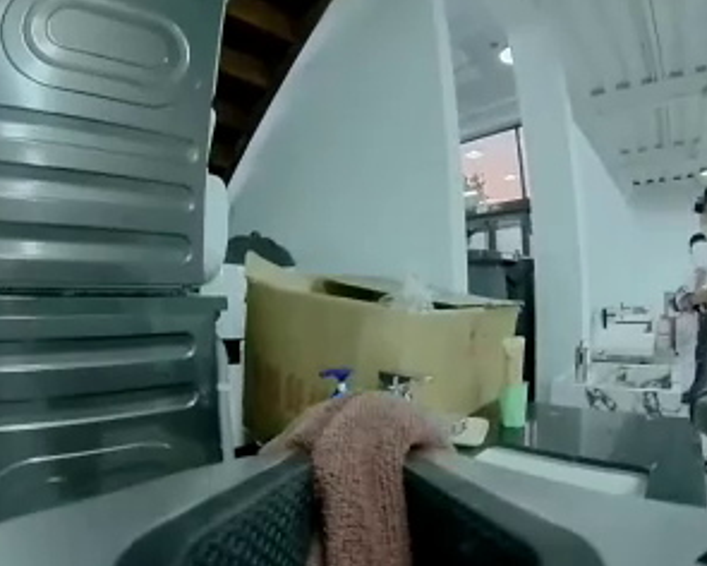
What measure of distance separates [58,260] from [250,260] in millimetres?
515

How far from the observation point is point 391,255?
1386 millimetres

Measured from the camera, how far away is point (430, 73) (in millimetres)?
1246

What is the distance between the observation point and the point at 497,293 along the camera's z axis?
1.686 meters

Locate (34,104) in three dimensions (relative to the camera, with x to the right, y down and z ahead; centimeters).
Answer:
(-51.9, -28.6, 43.6)

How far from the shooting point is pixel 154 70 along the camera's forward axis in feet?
1.892

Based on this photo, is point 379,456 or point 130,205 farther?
point 130,205

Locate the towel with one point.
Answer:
(355,550)

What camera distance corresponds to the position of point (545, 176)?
1.750m

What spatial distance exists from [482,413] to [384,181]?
95.2cm

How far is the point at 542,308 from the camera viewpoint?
5.796 ft

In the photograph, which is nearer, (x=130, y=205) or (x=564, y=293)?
(x=130, y=205)

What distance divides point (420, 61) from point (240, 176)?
59.19 inches

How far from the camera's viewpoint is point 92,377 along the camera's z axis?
1.686ft

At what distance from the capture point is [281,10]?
1547mm

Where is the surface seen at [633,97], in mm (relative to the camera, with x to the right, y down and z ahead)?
(2572, -1676, 2598)

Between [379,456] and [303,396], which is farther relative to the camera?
[303,396]

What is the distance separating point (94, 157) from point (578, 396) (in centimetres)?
154.2
